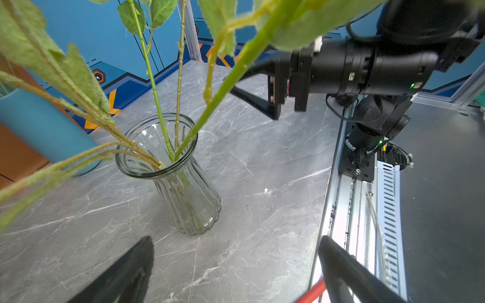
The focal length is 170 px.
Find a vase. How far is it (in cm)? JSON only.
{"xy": [186, 188], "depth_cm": 25.5}
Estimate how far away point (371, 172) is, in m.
0.395
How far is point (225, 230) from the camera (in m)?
0.345
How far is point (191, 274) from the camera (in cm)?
30.4
